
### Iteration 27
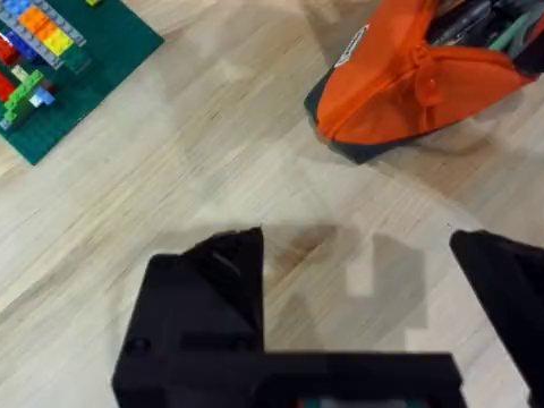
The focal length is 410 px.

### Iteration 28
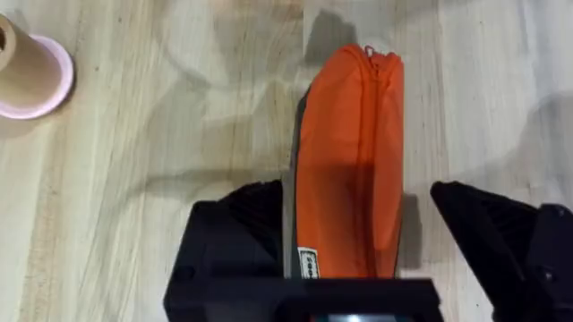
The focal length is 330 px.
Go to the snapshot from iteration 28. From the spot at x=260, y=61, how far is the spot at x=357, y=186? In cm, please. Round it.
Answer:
17 cm
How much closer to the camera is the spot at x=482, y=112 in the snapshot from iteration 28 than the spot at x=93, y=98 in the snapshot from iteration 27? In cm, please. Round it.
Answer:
5 cm
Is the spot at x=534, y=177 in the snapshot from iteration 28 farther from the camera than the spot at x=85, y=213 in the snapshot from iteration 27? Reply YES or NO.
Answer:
NO
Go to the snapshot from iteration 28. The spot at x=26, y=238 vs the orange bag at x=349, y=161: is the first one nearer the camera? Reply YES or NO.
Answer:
NO
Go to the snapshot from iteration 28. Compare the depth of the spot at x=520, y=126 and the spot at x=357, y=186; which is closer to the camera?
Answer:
The spot at x=357, y=186
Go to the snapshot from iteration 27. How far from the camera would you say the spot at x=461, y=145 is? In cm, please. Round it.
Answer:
37 cm
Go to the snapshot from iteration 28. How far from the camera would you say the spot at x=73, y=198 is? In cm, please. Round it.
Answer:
28 cm
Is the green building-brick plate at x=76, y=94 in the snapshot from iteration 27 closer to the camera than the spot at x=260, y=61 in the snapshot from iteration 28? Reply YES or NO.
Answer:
NO
